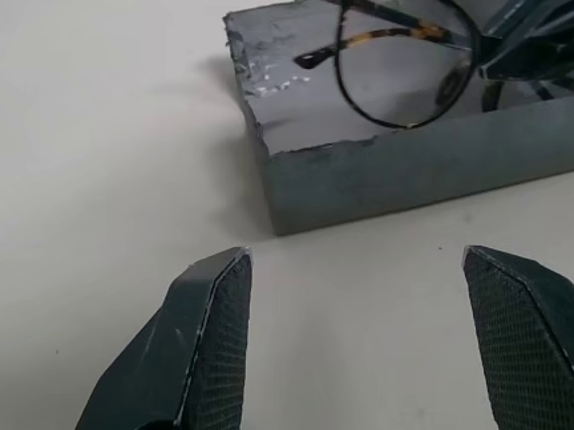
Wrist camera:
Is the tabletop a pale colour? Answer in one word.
Yes
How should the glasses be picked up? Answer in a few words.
Gently, by the frame, avoiding the lenses
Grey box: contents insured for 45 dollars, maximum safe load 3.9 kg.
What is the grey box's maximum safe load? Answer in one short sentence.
The grey box's maximum safe load is 3.9 kg.
If I drew a straight line from the spot at [444, 158] to the surface at [500, 105], how long would it be? Tell me briefly.
4.5 centimetres or so.
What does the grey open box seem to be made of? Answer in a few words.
Painted cardboard or similar
